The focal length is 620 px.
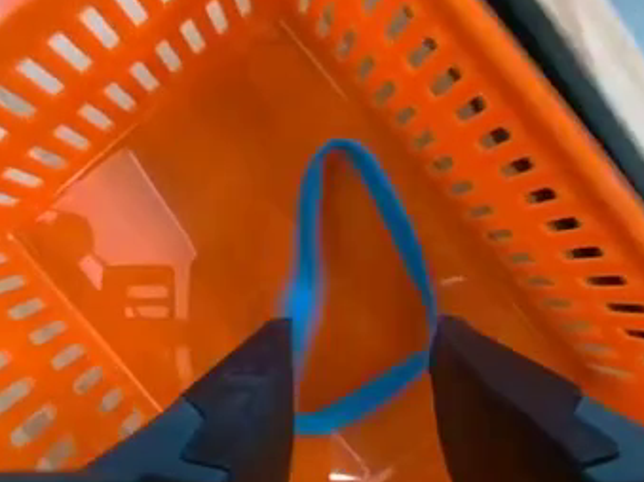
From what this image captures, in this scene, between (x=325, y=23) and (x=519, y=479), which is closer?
(x=519, y=479)

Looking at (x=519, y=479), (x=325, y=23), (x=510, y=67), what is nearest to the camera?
(x=519, y=479)

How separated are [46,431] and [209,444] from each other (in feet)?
0.232

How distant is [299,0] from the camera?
13.9cm

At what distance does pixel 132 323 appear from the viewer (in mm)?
150

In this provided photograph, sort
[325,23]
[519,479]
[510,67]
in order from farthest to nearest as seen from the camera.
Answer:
1. [325,23]
2. [510,67]
3. [519,479]

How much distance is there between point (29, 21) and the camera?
0.319ft

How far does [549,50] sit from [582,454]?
0.394 feet

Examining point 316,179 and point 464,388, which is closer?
point 464,388

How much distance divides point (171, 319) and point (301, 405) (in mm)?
38

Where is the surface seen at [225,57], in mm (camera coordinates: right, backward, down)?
(-23, -148, -44)

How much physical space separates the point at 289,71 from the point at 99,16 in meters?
0.048

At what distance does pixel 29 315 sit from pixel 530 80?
11.3 cm

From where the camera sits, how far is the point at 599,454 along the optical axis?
6.1cm

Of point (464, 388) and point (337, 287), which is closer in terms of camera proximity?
point (464, 388)

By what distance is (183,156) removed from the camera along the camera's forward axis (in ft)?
0.490

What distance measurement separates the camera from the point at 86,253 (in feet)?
0.486

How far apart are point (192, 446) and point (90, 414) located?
8.1 cm

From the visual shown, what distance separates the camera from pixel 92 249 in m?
0.148

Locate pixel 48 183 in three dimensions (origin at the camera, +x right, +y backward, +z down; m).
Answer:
(-0.063, -0.141, -0.013)

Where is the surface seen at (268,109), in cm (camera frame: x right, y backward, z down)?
(-1.3, -15.0, -3.2)

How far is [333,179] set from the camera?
152 millimetres

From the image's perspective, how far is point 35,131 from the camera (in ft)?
0.402
